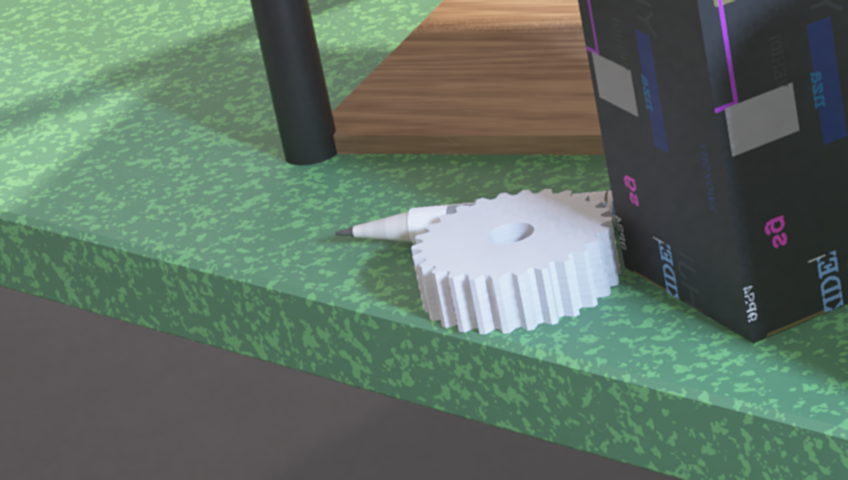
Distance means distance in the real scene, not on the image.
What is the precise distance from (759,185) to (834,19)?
0.05 metres

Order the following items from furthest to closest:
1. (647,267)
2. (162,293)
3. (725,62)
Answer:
(162,293)
(647,267)
(725,62)

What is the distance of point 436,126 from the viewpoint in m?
1.02

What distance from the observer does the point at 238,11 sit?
3.839 ft

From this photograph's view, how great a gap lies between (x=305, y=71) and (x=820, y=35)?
225mm

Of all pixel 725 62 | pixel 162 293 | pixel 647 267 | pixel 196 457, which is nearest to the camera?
pixel 725 62

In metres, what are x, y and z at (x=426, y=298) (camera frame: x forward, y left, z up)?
(0.908, -0.001, -0.016)

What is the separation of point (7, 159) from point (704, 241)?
1.003 ft

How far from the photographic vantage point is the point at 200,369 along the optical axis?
7.555ft

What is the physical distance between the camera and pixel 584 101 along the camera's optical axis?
1017mm

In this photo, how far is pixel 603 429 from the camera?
0.87 m

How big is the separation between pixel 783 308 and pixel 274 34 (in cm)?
22.2

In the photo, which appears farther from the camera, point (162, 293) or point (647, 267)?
point (162, 293)

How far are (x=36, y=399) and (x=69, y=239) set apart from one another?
4.284 ft

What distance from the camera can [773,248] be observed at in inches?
33.60

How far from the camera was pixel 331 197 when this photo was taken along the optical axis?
39.43 inches

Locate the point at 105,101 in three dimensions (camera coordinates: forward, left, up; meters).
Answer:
(1.113, 0.109, 0.048)

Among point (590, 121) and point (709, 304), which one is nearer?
point (709, 304)

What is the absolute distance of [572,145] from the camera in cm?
99.5

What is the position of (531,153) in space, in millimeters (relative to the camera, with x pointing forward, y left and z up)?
(1003, -33, 27)

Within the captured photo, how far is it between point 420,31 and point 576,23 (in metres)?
0.06

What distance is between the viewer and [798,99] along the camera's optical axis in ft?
2.77
